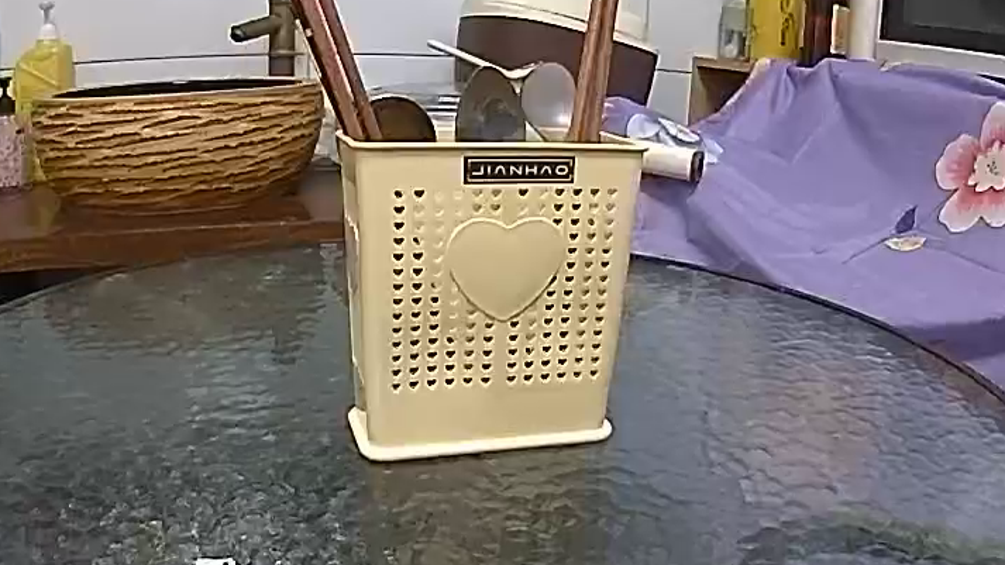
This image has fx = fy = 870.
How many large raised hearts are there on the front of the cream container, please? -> One
4 inches of clearance, enough for the cream perforated utensil holder located at (488, 297)? -> no
Which of these two is further from the camera: the cream perforated utensil holder located at (488, 297), the woven basin located at (174, 143)? -> the woven basin
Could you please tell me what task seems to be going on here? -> Possibly handling or organising utensils
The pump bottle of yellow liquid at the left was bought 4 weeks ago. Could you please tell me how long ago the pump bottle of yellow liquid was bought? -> It was bought 4 weeks ago.
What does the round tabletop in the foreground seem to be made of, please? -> Textured glass
